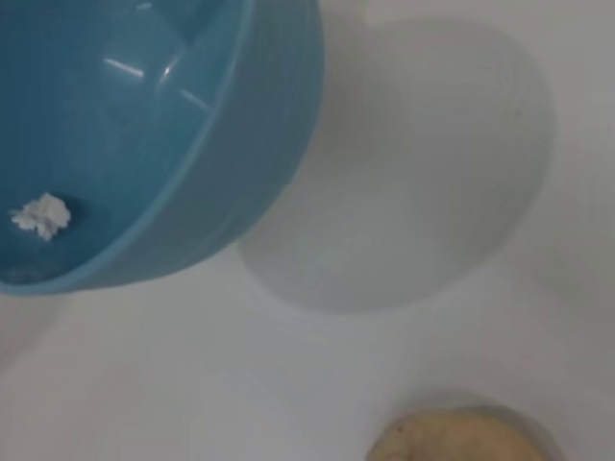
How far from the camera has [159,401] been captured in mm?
271

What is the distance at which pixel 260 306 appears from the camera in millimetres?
271

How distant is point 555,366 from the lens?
20.9 cm

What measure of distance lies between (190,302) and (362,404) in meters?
0.104

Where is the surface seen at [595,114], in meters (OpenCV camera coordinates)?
(0.115, -0.048, 0.240)

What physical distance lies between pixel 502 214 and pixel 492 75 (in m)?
0.073

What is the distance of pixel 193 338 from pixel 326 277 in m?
0.071

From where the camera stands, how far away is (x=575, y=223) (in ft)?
0.749

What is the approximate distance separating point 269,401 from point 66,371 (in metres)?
0.122

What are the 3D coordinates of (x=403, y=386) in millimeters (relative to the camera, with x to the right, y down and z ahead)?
(35, 61, 228)

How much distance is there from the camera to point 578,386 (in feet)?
0.665

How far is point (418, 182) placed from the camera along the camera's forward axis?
0.266 metres

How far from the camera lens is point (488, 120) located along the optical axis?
0.867ft

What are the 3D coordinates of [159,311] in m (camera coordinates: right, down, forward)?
(-0.078, 0.040, 0.294)

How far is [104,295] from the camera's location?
313 mm

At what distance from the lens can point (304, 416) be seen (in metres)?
0.240

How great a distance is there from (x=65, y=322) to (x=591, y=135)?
10.79 inches

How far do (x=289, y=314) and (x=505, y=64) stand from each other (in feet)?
0.498
